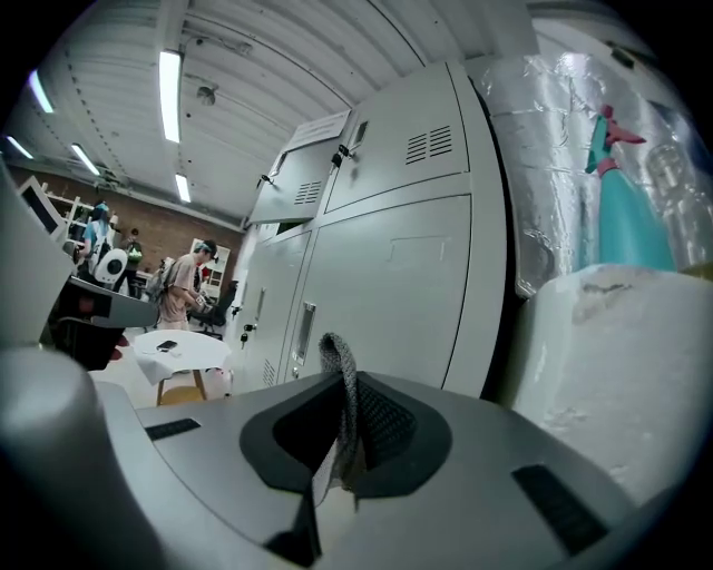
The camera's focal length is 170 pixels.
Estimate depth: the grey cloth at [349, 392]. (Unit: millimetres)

Maybe 93 mm.

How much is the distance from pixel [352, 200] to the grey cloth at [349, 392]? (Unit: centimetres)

27.6 cm

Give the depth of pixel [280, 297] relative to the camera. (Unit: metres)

Approximately 0.379 m.

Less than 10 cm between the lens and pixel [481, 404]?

Yes

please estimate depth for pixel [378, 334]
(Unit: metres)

Close to 0.179 m.

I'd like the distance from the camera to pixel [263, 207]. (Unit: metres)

0.430 m.

